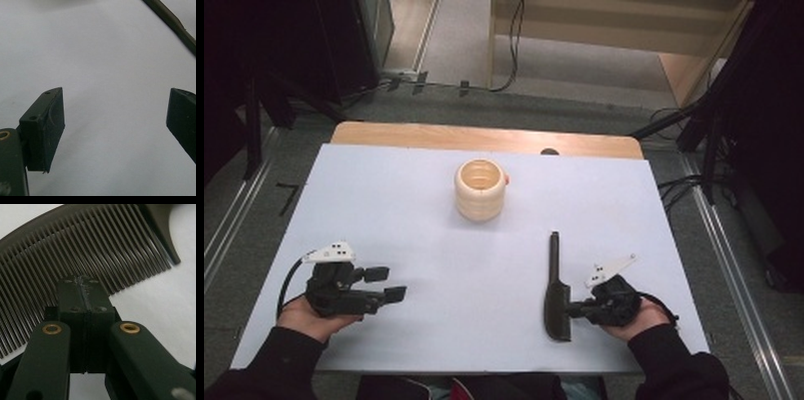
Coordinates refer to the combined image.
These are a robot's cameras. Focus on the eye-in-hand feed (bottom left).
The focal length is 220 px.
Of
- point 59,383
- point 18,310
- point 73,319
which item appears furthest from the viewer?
point 18,310

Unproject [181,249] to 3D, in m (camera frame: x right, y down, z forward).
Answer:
(0.039, -0.025, 0.113)

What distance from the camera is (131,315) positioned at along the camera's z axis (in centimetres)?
10.8

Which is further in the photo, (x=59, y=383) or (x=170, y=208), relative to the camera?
(x=170, y=208)

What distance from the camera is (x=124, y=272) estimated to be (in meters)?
0.102

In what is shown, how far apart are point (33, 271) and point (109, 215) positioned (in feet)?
0.138

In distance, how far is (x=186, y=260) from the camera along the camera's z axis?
0.112 metres

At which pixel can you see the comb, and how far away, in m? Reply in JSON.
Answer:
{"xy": [70, 242], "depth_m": 0.100}

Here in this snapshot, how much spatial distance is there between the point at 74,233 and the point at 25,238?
0.023 metres

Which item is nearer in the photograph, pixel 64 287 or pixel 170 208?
pixel 64 287

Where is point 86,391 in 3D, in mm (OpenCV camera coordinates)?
(-5, 40, 101)

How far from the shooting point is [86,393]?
100 mm

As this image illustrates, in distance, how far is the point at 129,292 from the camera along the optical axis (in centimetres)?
10.6

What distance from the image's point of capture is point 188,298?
0.356 feet

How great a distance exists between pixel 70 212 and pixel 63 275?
0.094ft

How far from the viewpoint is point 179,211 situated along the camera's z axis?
0.388 ft

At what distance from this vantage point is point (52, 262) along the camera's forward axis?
98 millimetres

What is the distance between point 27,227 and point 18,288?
0.094 ft
